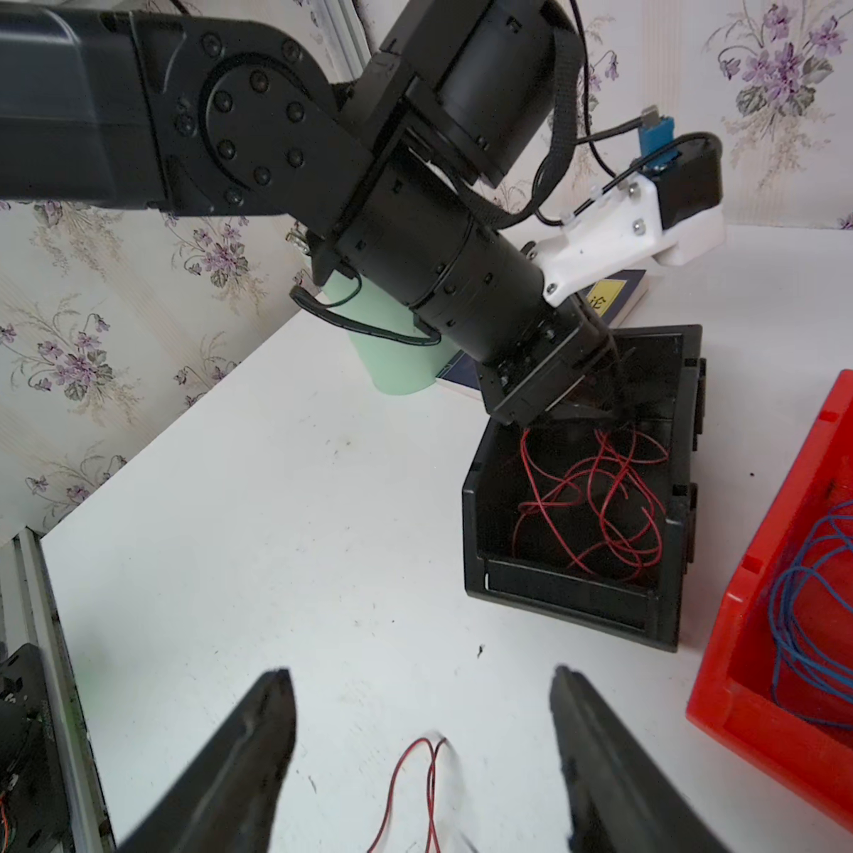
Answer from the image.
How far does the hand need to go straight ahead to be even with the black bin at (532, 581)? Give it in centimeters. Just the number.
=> 15.1
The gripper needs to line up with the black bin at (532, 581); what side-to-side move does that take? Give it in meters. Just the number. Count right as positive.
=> 0.069
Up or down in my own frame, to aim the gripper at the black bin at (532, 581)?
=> down
